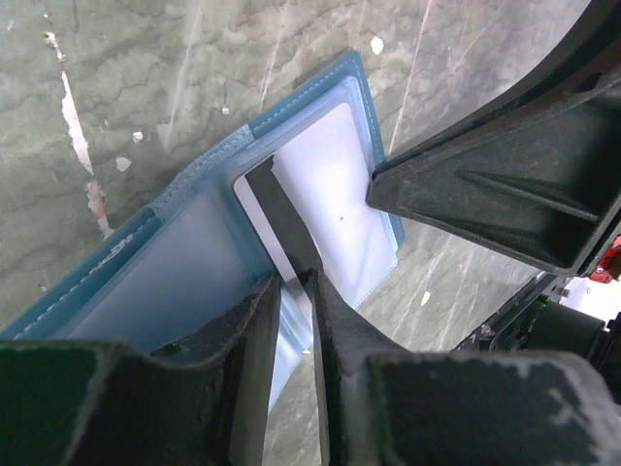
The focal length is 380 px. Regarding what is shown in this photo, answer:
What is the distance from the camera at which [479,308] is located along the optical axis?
323 millimetres

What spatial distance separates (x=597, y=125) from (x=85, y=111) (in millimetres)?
157

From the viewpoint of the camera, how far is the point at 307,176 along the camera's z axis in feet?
0.447

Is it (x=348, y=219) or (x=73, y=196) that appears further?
(x=348, y=219)

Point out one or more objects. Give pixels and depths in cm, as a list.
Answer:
- credit card (335, 185): 15.2 cm

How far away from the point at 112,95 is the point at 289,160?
5.6cm

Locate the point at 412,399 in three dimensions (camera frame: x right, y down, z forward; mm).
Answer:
(8, 13, 30)

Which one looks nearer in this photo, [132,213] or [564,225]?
[132,213]

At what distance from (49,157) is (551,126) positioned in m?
0.154

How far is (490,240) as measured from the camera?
0.147 meters

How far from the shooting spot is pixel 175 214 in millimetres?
111

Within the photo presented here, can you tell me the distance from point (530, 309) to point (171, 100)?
39.8 centimetres

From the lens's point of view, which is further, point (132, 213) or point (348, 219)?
point (348, 219)

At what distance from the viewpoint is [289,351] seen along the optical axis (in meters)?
0.165

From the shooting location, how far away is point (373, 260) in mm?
182

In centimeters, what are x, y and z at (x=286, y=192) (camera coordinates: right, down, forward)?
(-0.8, -1.5, 13.2)

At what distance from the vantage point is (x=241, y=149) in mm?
129

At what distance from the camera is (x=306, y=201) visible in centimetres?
13.9
